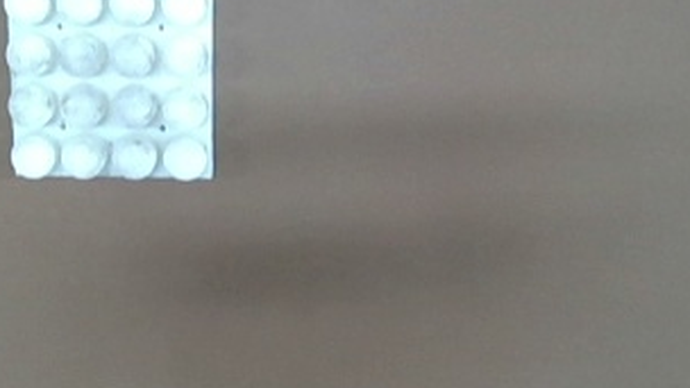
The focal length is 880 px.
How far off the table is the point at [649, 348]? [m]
0.000
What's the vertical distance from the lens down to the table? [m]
0.552
